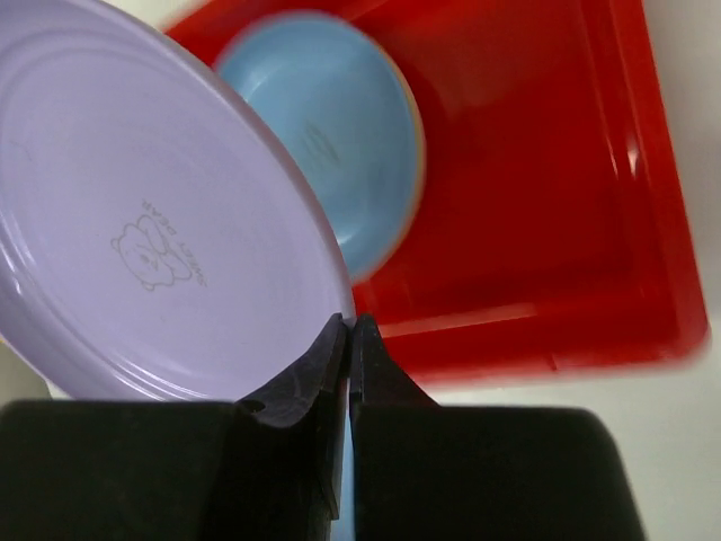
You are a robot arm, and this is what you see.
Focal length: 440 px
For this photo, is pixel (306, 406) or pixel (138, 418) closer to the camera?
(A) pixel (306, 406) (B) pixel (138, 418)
B
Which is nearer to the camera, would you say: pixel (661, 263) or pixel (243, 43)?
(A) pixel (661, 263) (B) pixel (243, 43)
A
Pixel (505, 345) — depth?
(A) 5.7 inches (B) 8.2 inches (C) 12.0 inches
C
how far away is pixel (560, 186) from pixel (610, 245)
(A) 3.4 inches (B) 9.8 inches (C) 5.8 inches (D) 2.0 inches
D
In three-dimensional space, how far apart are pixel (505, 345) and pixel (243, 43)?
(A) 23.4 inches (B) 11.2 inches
B
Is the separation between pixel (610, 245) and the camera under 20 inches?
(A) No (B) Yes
B
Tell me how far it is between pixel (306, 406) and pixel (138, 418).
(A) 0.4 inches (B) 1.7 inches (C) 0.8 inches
B
